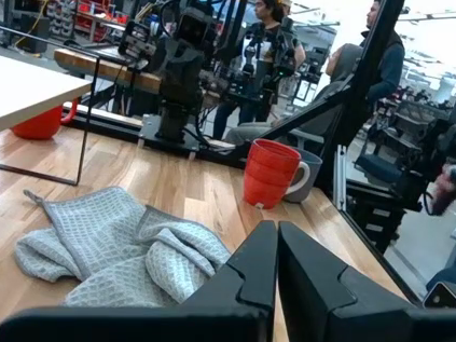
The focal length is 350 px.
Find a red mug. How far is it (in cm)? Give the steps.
Position in the image: (274, 160)
Edges: (268, 208), (284, 145)
Size in the image = sqrt((284 - 268)**2 + (208 - 145)**2) = 65 px
True size ~ 11.5 cm
Distance from the camera = focal length * true size / size in the image = 350 * 11.5 / 65 = 61.9 cm
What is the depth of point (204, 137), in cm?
75.7
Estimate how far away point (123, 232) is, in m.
0.40
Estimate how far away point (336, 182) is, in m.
0.74
